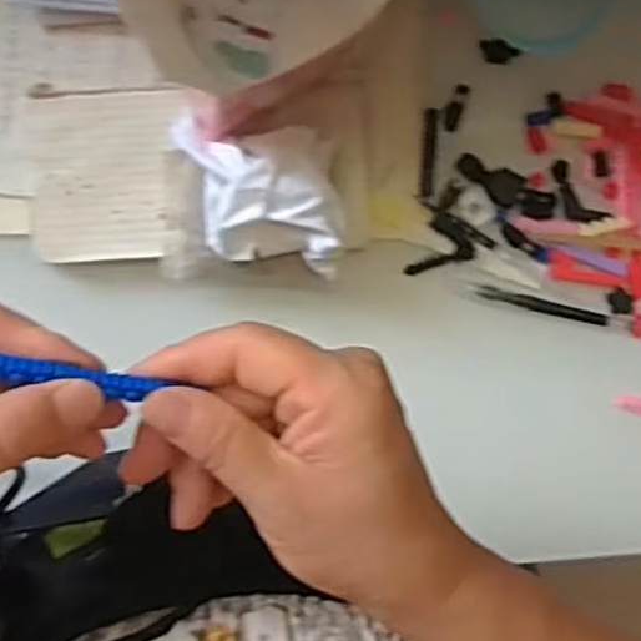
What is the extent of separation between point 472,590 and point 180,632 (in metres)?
0.108

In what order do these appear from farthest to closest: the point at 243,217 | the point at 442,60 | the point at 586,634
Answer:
the point at 442,60 > the point at 243,217 > the point at 586,634

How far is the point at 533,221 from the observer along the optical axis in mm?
484

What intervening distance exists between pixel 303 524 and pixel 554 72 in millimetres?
319

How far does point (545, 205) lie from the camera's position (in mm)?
482

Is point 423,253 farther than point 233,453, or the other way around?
point 423,253

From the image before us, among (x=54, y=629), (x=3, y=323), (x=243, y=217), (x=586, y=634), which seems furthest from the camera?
(x=243, y=217)

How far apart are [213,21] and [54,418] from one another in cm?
26.0

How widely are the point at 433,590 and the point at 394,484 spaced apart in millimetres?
38

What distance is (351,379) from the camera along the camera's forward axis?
10.64 inches

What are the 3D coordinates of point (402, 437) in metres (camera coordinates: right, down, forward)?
(0.027, 0.038, 0.281)

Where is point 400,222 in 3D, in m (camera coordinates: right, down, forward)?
(0.044, -0.054, 0.477)

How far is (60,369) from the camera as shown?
26.9cm

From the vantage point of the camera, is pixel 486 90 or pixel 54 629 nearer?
pixel 54 629

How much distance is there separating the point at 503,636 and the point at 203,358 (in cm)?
13.4

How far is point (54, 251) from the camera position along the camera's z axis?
0.465 meters

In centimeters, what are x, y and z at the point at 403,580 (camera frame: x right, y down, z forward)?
(2.6, 8.3, 27.4)

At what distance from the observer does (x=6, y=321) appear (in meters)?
0.271

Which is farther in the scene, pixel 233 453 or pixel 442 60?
pixel 442 60

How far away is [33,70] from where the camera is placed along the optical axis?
46.3 centimetres

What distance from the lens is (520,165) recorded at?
0.480m

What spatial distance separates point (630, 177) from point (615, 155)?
0.050 ft

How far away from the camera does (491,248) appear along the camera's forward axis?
484 millimetres
